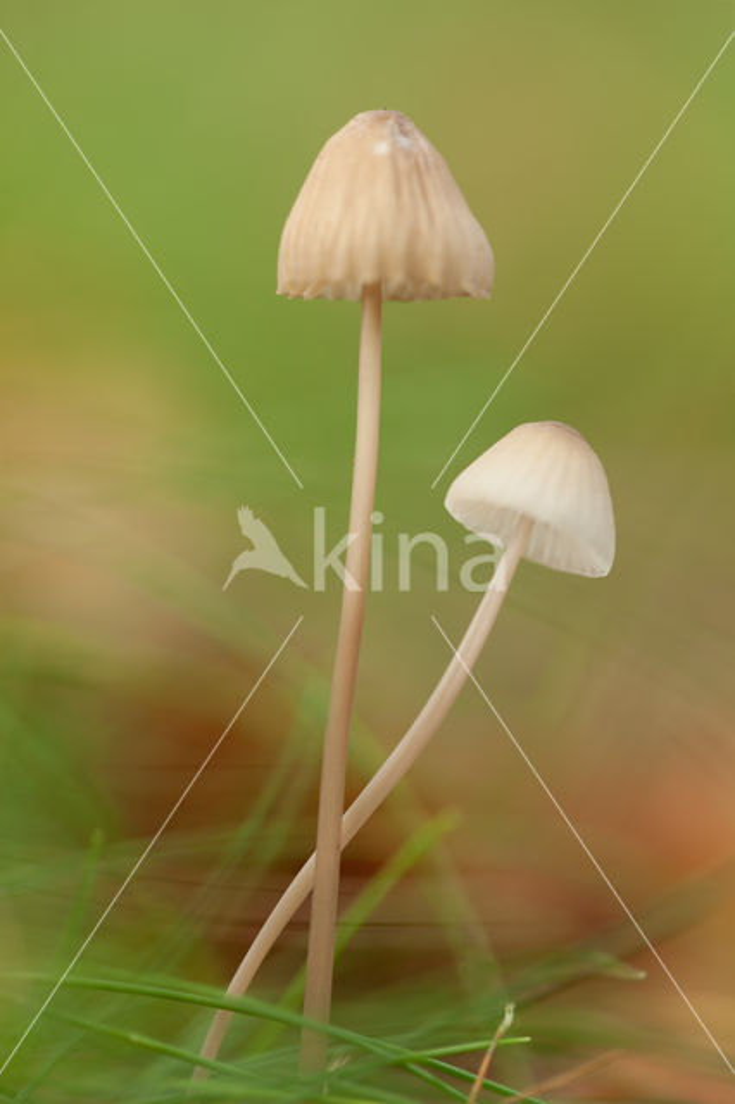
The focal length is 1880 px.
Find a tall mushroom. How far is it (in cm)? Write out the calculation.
Pixel: (368, 256)
Edges: (313, 1063), (389, 111)
Apparent size = √((389 - 313)² + (1063 - 111)²) = 955 px
True size ≈ 6.8 cm
Depth = focal length × true size / apparent size = 1880 × 6.8 / 955 = 13.4 cm
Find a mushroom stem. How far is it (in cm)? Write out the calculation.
Pixel: (344, 685)
Edges: (309, 1065), (378, 285)
Apparent size = √((378 - 309)² + (1065 - 285)²) = 783 px
True size ≈ 5.8 cm
Depth = focal length × true size / apparent size = 1880 × 5.8 / 783 = 13.9 cm
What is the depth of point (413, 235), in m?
0.13
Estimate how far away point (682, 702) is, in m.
0.18
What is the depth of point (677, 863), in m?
0.17
